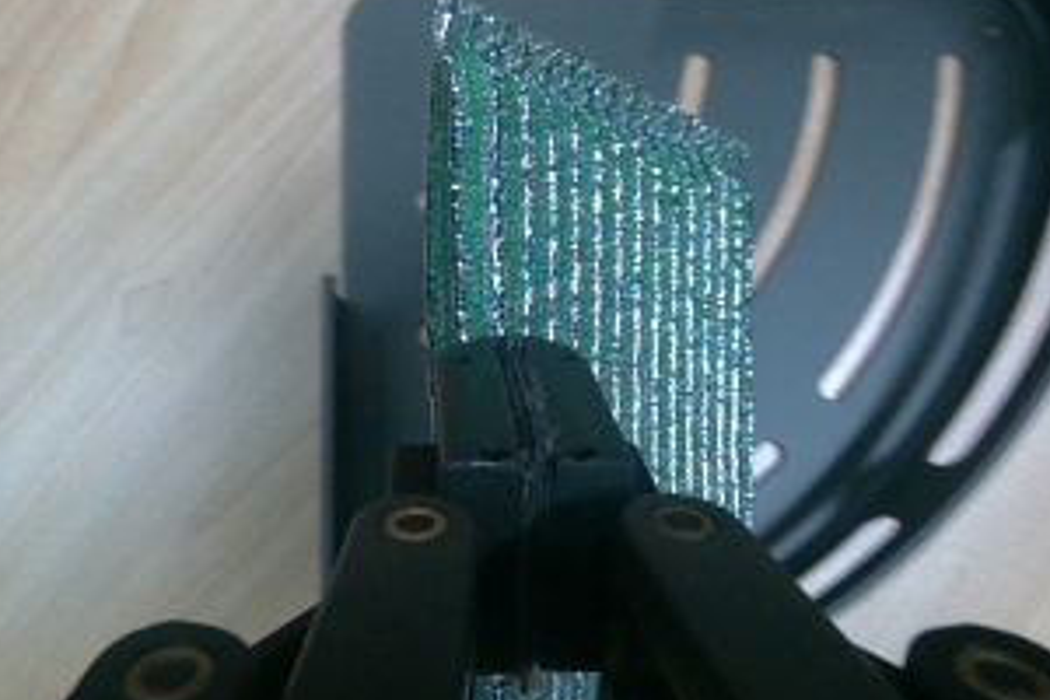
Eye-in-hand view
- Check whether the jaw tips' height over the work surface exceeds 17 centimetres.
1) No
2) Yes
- 1) No
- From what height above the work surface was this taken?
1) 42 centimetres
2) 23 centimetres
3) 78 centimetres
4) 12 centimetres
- 2) 23 centimetres
